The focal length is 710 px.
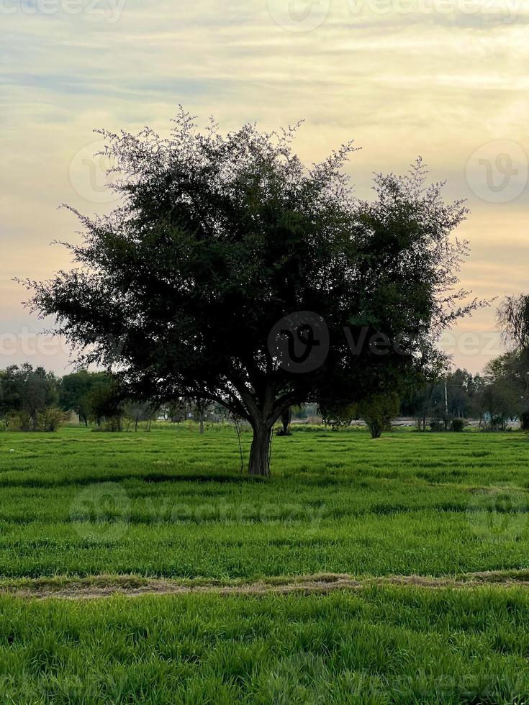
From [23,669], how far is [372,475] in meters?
23.5

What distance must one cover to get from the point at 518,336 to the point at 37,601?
240 ft

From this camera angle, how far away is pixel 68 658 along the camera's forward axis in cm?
647

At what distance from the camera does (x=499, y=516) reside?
638 inches

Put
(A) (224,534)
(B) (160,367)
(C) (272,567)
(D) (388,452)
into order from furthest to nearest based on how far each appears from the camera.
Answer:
(D) (388,452) → (B) (160,367) → (A) (224,534) → (C) (272,567)

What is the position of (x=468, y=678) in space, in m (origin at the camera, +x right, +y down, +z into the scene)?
(1.73, 2.77, 6.02)

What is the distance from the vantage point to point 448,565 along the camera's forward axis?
10492mm

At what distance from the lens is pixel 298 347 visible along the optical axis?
957 inches

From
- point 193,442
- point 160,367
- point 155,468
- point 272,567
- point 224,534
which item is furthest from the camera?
point 193,442

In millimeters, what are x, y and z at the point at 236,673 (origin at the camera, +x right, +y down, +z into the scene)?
(-246, 2821, 6234)

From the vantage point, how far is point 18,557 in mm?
11094

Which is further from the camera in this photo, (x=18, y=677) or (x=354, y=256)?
(x=354, y=256)

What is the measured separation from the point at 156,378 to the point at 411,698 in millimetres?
21057

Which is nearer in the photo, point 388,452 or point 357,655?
point 357,655

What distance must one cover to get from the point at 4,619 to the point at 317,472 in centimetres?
2224

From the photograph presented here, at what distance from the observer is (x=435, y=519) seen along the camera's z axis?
1570 centimetres

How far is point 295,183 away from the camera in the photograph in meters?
24.7

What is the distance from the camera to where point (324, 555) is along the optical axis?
1119 centimetres

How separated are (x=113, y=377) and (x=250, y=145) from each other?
9.95 meters

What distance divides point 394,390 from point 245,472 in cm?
640

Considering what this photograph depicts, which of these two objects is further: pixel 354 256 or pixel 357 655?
pixel 354 256

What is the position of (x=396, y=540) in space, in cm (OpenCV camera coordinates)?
(233, 333, 1255)

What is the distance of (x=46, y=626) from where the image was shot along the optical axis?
23.9 feet
